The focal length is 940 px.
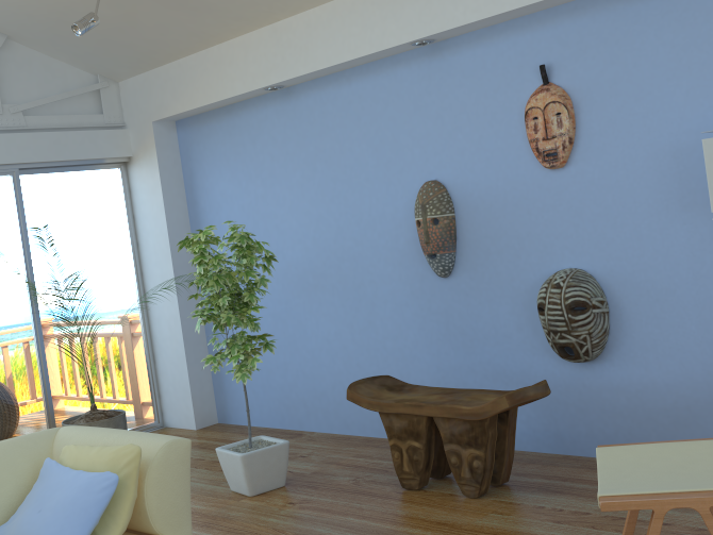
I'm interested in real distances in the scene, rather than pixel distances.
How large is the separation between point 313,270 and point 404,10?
178 cm

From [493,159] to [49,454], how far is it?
8.53 ft

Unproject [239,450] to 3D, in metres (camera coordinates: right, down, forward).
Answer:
(-0.60, 0.95, 4.90)

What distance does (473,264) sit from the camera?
5064mm

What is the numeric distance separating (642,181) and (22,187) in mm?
4052

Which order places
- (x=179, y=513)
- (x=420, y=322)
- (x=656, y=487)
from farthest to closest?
(x=420, y=322) > (x=179, y=513) > (x=656, y=487)

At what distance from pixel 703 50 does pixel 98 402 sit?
4564mm

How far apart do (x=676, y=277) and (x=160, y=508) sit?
2.49 metres

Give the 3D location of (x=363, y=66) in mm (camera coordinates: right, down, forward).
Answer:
(39, -1158, 5408)

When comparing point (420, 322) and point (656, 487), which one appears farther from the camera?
point (420, 322)

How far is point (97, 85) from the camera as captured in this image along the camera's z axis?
21.8 feet

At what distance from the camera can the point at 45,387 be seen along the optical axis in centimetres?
625

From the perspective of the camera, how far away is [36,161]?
6236mm

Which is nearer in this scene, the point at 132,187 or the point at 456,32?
the point at 456,32

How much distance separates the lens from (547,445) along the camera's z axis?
4.90m

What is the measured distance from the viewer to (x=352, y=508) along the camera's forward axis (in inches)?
173

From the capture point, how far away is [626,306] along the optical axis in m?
4.49

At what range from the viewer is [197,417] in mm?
6689

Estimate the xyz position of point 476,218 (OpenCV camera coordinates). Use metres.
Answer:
(0.63, -0.26, 5.01)

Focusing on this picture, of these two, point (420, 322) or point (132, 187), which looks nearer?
point (420, 322)

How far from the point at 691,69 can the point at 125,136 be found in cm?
408

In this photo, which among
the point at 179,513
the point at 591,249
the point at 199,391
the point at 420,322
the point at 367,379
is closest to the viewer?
the point at 179,513

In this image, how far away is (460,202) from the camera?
5067 mm
